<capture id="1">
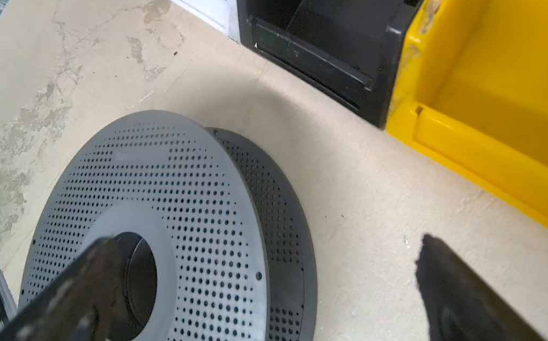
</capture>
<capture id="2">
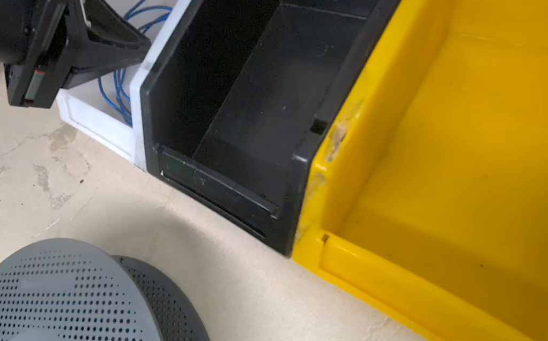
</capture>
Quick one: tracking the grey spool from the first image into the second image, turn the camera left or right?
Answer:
Left
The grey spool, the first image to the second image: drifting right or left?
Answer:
Left
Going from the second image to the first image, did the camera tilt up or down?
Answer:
Down
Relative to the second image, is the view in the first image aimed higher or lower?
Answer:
Lower
